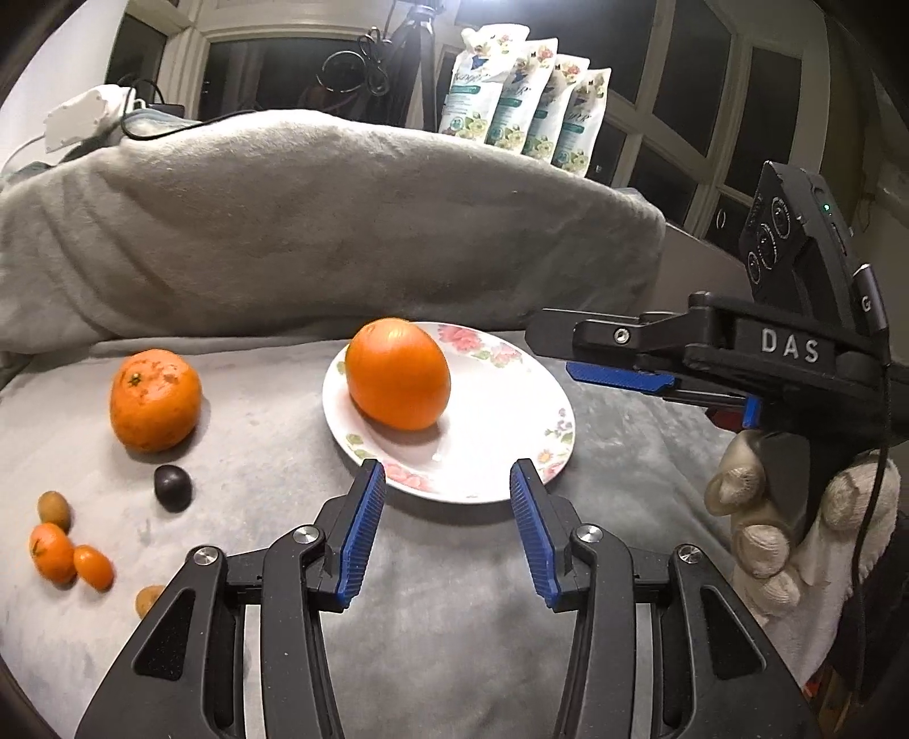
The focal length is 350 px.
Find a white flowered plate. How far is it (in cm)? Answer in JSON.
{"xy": [512, 432], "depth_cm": 25.6}
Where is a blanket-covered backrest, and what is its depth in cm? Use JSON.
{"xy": [341, 228], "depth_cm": 24.7}
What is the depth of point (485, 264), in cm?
32.9
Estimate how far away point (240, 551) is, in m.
0.15
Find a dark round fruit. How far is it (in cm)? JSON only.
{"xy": [172, 488], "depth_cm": 14.7}
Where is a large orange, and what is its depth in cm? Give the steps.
Location: (398, 381)
Edges: (397, 318), (397, 430)
Span in the image = 430 - 318 = 112 px
Real span ~ 7.1 cm
Distance = focal length * real span / span in the image = 350 * 7.1 / 112 = 22.2 cm
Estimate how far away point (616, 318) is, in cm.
11.3
